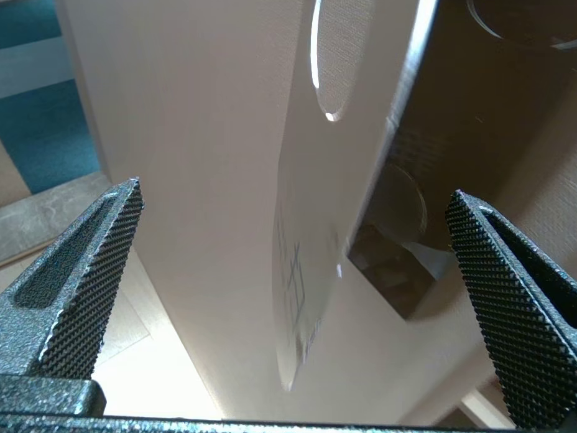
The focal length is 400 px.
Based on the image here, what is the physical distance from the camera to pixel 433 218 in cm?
16.2

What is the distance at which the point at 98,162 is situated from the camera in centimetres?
138.5

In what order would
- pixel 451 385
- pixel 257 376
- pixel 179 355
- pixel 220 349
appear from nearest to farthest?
pixel 451 385, pixel 257 376, pixel 220 349, pixel 179 355

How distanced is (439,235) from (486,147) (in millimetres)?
39

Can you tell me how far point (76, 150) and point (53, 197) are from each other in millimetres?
270

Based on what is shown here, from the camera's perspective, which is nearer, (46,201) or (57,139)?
(46,201)

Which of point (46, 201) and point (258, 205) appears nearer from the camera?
point (258, 205)

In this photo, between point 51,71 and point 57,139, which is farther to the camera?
point 51,71

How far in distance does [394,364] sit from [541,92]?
0.554ft

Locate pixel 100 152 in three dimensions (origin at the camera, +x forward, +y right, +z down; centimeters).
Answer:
(125.4, -61.3, -20.8)

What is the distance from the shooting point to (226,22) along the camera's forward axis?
0.855 ft

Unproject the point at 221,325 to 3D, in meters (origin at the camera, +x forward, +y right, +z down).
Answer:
(0.587, -0.102, 0.160)

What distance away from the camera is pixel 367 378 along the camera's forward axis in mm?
269

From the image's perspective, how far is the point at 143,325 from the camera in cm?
104.7

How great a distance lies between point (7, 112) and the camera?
1.590 metres

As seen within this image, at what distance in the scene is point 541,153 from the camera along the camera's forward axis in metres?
0.131

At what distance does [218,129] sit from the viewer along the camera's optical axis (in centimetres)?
33.3

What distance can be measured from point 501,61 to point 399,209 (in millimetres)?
66

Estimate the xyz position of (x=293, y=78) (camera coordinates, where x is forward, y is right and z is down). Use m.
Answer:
(0.223, 0.002, -0.077)

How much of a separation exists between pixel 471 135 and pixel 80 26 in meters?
0.789

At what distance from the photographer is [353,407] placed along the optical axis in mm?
304

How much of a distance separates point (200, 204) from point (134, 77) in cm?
20.4

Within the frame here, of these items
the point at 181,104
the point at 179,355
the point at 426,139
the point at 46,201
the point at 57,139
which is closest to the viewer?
the point at 426,139
